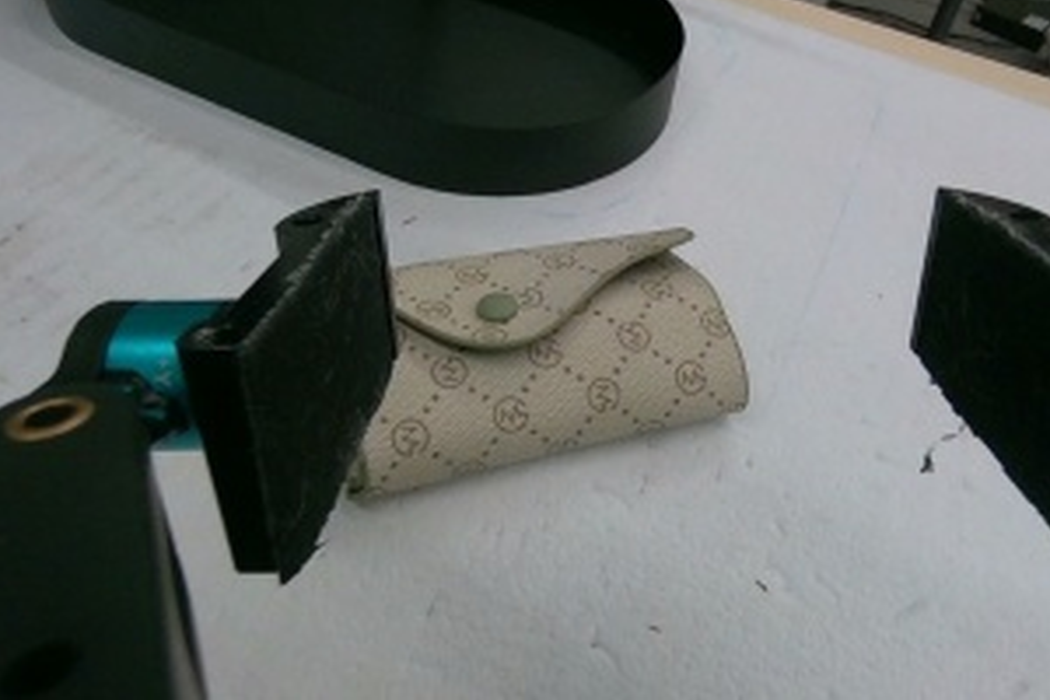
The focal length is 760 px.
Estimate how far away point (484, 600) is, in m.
0.17
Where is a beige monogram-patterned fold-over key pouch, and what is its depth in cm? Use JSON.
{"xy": [565, 341], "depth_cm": 19.5}
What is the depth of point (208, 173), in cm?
26.5
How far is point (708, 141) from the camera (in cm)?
31.0
